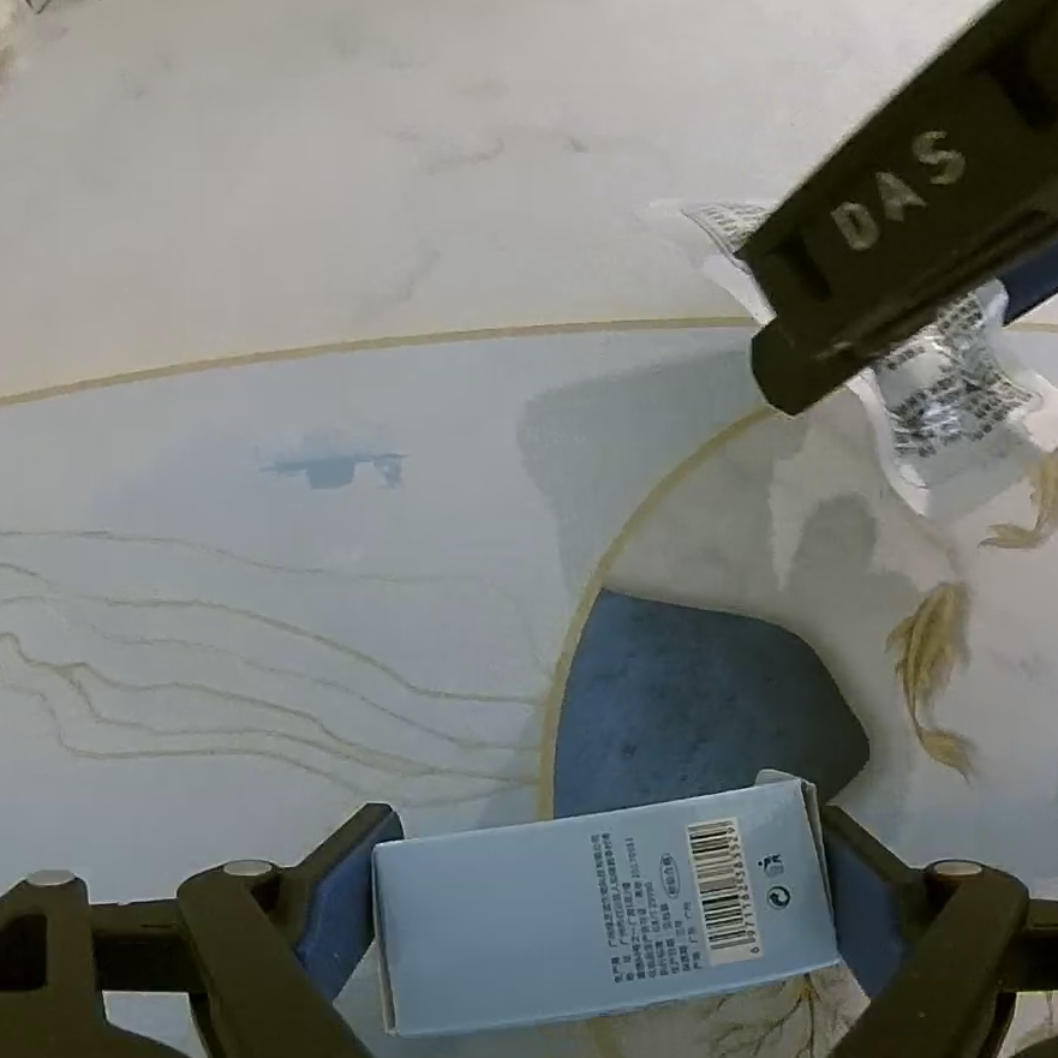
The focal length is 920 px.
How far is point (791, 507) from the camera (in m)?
0.229
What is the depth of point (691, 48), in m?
0.325
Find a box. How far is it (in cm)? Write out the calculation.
Pixel: (601, 925)
Edges: (378, 947), (824, 876)
Apparent size = √((824 - 378)² + (947 - 876)²) = 452 px
True size ≈ 6.5 cm
Distance = focal length · true size / apparent size = 920 · 6.5 / 452 = 13.2 cm
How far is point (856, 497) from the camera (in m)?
0.231
